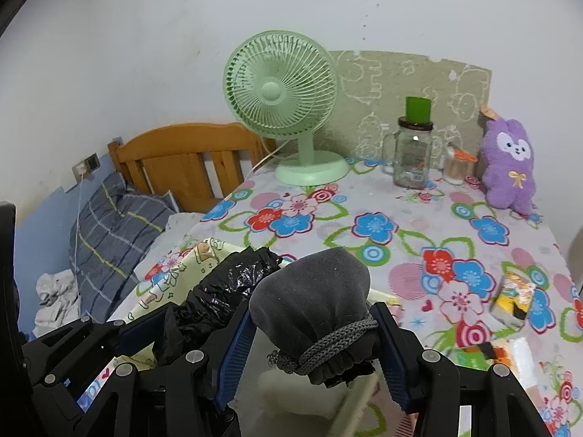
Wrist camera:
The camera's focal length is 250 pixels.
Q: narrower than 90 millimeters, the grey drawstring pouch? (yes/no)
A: yes
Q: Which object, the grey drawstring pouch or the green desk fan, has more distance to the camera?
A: green desk fan
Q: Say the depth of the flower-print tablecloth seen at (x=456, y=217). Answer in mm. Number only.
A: 400
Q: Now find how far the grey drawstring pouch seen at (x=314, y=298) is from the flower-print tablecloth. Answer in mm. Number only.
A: 404
